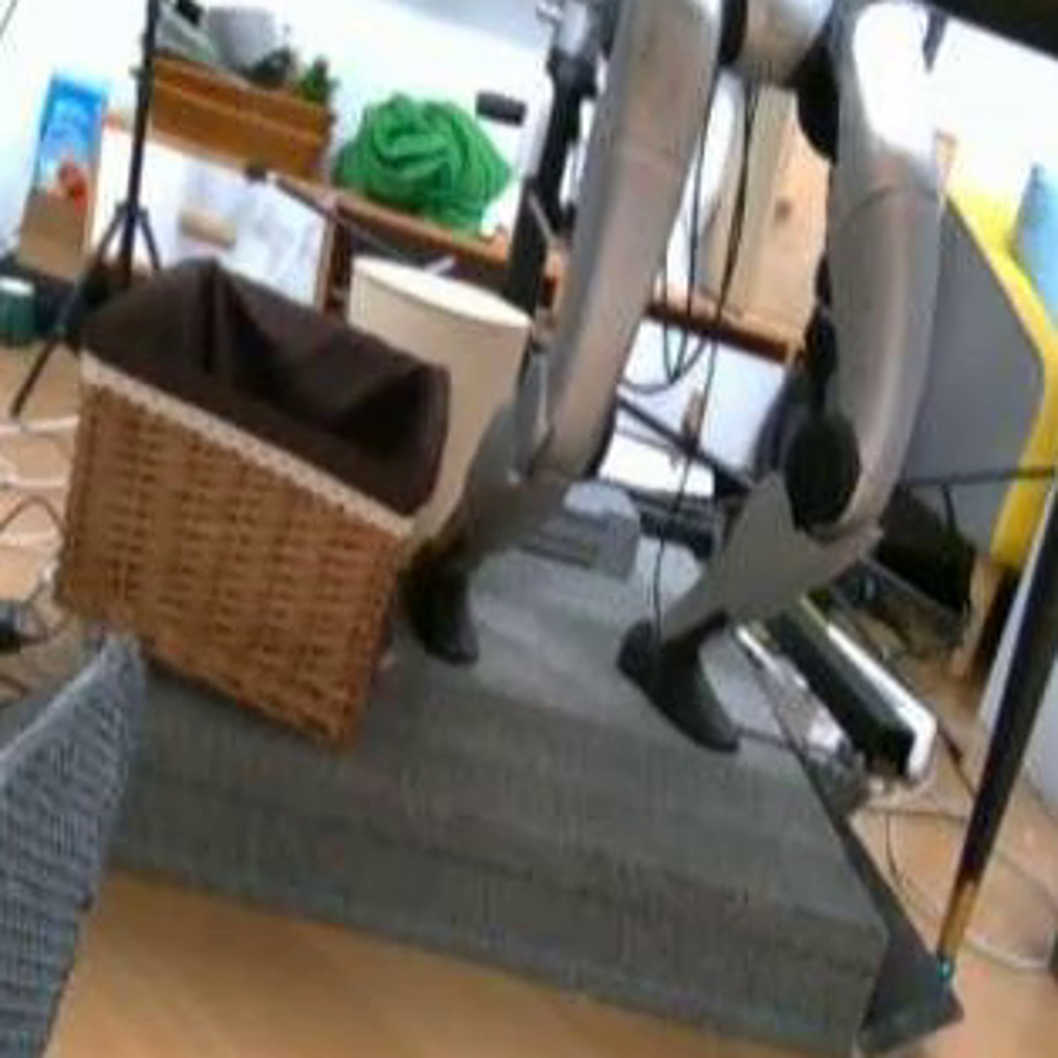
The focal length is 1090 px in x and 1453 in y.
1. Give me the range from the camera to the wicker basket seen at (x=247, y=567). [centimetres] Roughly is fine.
98 centimetres
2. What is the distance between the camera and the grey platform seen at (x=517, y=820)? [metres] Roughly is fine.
1.02 metres
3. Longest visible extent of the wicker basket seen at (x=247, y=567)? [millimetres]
293 millimetres
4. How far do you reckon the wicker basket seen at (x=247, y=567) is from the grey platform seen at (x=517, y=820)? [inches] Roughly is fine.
12 inches
